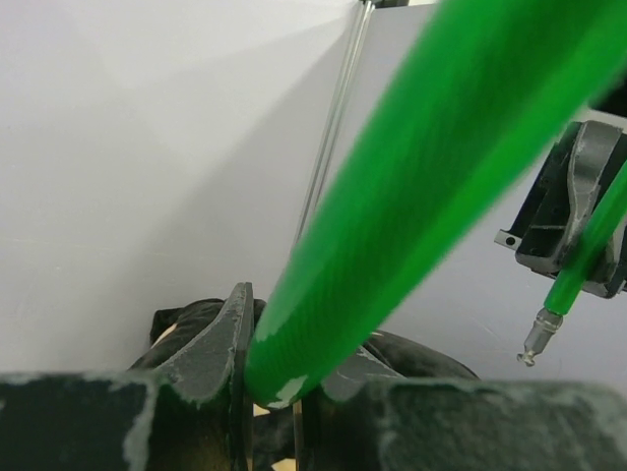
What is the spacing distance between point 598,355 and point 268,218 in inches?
27.47

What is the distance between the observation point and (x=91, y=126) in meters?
0.678

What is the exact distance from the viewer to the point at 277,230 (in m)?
1.088

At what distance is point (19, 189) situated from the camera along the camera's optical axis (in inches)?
24.16

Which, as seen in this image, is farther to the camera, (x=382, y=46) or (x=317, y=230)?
(x=382, y=46)

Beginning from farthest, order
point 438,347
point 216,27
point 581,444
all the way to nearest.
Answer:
1. point 438,347
2. point 216,27
3. point 581,444

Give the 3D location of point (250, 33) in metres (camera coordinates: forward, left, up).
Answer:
(0.883, 0.129, 0.411)

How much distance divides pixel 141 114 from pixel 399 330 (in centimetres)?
68.4

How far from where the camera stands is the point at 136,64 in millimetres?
712

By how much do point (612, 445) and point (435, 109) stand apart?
0.034m

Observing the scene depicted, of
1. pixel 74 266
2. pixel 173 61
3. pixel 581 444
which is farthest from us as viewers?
pixel 173 61

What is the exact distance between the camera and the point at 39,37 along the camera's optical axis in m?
0.590

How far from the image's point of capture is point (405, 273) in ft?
0.194

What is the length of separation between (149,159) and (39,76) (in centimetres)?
21.8

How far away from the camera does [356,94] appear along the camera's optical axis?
1.123 meters

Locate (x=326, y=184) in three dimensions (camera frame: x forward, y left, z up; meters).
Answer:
(1.136, -0.031, 0.130)

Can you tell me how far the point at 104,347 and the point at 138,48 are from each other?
53.3cm

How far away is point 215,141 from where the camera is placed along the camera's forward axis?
2.882ft

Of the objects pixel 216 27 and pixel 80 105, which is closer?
pixel 80 105

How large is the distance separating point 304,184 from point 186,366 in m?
1.058

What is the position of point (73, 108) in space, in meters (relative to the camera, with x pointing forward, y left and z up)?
(0.650, 0.371, 0.196)

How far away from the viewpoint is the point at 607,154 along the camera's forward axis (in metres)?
0.279

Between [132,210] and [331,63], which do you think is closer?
[132,210]
